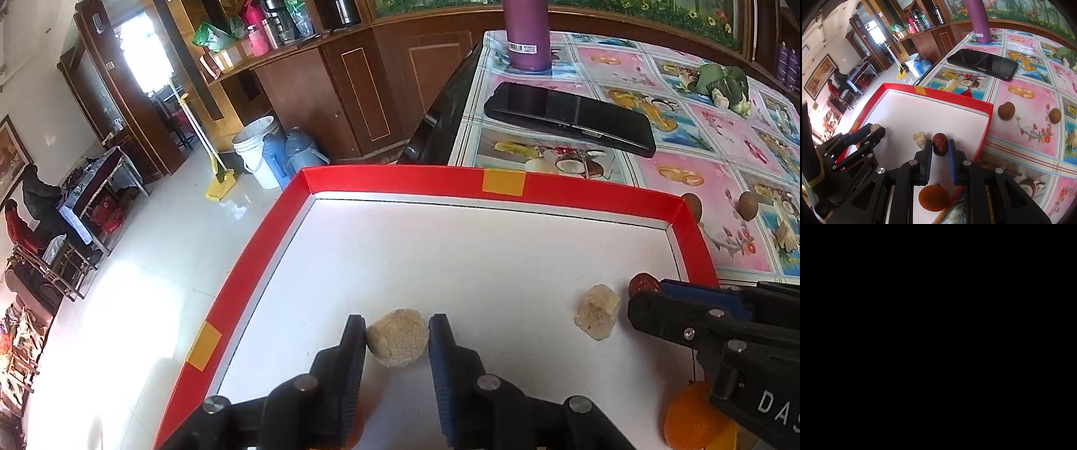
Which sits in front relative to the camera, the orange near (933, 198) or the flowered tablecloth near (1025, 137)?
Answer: The orange
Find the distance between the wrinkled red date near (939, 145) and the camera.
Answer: 11.9 centimeters
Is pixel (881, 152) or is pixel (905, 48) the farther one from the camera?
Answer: Pixel (905, 48)
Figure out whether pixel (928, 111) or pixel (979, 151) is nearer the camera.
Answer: Pixel (979, 151)
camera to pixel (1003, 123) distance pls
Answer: 12.9 centimeters
